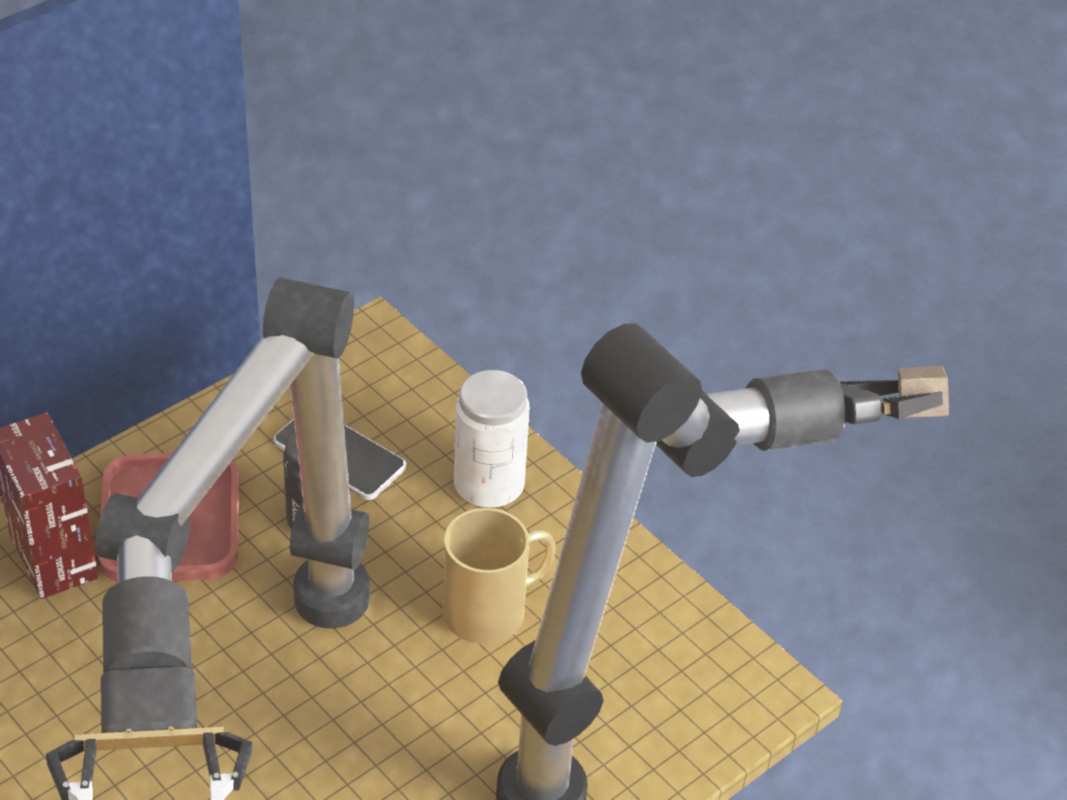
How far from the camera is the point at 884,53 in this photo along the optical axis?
12.849 feet

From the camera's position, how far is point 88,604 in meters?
2.121

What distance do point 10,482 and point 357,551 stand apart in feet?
1.148

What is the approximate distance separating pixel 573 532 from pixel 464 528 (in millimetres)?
393

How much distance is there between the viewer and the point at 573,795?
1946mm

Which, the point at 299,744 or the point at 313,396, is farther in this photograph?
the point at 299,744

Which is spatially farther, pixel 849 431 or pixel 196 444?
pixel 849 431

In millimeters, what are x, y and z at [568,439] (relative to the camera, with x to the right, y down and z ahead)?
(54, 61, 3173)

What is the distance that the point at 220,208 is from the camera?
103.08 inches

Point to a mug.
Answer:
(485,592)

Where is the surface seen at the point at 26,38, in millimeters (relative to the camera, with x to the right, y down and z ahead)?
(-553, -394, 2251)

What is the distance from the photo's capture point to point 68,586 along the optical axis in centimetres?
212.8

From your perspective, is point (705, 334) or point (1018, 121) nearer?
point (705, 334)

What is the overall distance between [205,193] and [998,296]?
4.828ft

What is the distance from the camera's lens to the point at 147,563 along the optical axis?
1.778 meters

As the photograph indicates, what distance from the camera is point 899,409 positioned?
6.116ft

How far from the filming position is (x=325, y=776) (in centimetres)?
198.8

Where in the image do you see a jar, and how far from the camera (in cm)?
[491,438], 215.4 cm

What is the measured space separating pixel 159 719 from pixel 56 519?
0.424 meters
